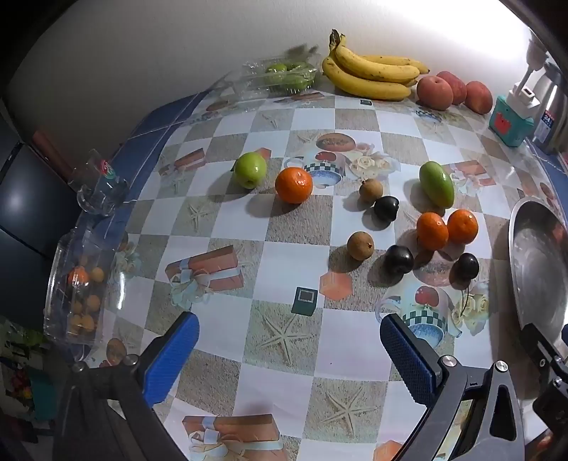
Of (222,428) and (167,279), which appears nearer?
(222,428)

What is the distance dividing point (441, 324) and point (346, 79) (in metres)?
0.400

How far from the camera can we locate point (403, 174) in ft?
0.756

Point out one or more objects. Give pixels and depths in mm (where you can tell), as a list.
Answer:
- oval green fruit (436, 183): 186 mm
- round green fruit (249, 169): 231 mm
- glass (97, 184)

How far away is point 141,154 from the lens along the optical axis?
0.376 metres

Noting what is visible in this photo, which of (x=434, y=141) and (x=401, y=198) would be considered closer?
(x=401, y=198)

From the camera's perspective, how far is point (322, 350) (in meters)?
0.172

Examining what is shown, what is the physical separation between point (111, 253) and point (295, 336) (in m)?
0.314

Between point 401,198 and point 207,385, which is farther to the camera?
point 401,198

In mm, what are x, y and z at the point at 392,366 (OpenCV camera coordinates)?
(91, 102, 154)

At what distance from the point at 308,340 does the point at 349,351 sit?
38 millimetres

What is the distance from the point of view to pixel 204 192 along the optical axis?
275 millimetres

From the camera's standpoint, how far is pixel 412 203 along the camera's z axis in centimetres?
21.4

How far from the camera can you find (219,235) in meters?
0.240

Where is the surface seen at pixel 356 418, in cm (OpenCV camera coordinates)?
(6.0, 14.6, 14.0)

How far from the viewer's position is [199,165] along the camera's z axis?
30.1 cm

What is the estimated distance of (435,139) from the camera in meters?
0.244

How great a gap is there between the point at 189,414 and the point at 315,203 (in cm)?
26.7
